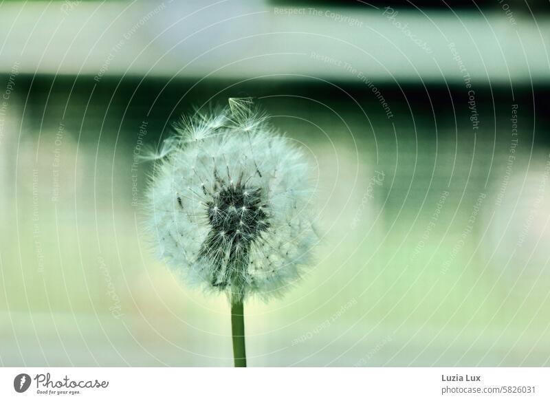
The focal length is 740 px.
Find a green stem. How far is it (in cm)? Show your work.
Position in the image: (238, 333)
Edges: (236, 301), (240, 366)
Span in the image = √((240 − 236)² + (366 − 301)²) = 65 px
Real span ≈ 1.7 cm
Distance from the camera = focal length × real span / span in the image = 740 × 1.7 / 65 = 19.4 cm
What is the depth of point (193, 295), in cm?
19.0
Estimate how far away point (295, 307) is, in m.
0.19
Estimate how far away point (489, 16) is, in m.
0.19
